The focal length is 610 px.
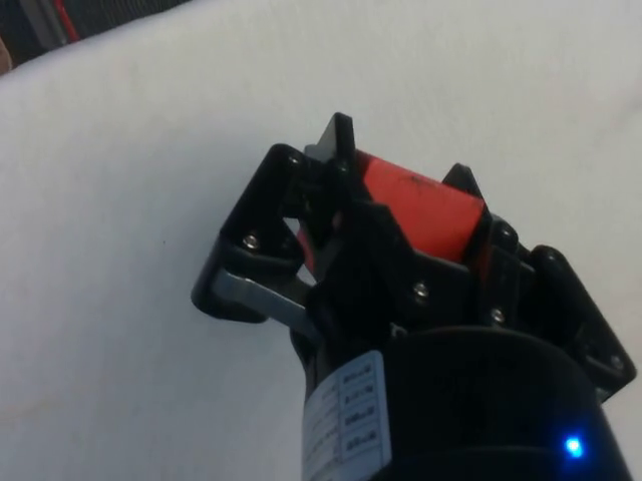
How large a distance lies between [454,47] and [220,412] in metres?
0.259

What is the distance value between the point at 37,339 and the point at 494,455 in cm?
29.5

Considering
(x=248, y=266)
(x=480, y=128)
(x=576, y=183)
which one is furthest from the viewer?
(x=576, y=183)

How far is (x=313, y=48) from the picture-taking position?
33.2 centimetres

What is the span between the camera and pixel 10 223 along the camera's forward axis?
31.3cm

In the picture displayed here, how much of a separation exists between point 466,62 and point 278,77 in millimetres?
113

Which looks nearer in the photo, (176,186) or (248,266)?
(248,266)

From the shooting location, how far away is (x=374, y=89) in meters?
0.348

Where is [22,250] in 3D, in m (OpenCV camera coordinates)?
(-0.155, -0.001, 0.318)

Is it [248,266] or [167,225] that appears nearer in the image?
[248,266]

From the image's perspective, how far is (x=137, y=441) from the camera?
367 mm

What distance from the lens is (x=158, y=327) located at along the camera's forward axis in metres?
0.351

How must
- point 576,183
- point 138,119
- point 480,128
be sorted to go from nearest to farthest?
point 138,119 → point 480,128 → point 576,183

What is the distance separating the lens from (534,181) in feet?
1.295

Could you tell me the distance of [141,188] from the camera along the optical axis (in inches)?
12.85

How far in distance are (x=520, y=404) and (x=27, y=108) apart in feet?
0.916

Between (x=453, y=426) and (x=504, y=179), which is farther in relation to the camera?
(x=504, y=179)

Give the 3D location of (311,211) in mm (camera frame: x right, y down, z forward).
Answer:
(-4, -12, 185)

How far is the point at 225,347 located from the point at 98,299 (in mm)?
77

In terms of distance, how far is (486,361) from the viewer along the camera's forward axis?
11.8 cm

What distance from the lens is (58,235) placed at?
0.322 m

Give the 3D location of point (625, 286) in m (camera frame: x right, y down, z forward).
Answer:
(0.215, 0.024, 0.438)

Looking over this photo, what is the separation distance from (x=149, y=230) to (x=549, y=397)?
261 mm
